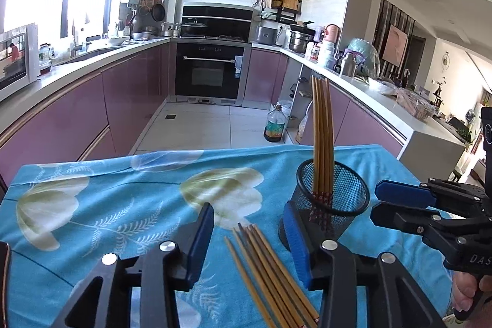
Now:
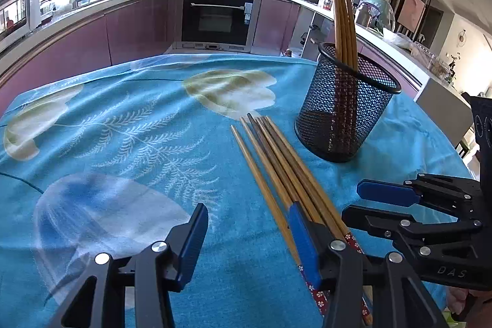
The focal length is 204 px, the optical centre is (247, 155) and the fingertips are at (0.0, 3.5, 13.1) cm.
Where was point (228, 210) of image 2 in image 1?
[226, 308]
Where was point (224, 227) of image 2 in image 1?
[224, 320]
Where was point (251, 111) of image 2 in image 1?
[241, 220]
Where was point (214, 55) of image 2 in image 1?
[206, 153]
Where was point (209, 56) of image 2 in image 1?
[201, 153]
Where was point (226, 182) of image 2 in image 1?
[223, 287]
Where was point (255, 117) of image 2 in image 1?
[244, 227]
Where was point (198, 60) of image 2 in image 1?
[192, 159]
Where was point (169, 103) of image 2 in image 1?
[171, 212]
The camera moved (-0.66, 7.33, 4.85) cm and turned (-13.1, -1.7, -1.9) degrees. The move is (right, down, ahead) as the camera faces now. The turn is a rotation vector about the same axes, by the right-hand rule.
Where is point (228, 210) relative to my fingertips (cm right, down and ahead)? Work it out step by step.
Match in image 1: (226, 308)
Lens distortion: too large to triangulate
Depth by eye ≈ 14.6 cm
Right of the camera ≈ -1.5 cm
Down from the camera ≈ 4.1 cm
Offset = (right, down, depth) - fingertips = (-1.5, 4.1, 14.6) - (0.0, 3.5, 13.1) = (-1.5, 0.6, 1.5) cm
Would the fingertips close on that exact spot? maybe
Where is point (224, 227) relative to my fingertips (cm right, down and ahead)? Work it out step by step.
Match in image 1: (224, 320)
Lens distortion: too large to triangulate
Depth by eye ≈ 13.7 cm
Right of the camera ≈ -1.6 cm
Down from the camera ≈ 5.0 cm
Offset = (right, down, depth) - fingertips = (-1.6, 5.0, 13.7) - (0.0, 3.5, 13.1) = (-1.6, 1.5, 0.6) cm
Would the fingertips close on that exact spot? maybe
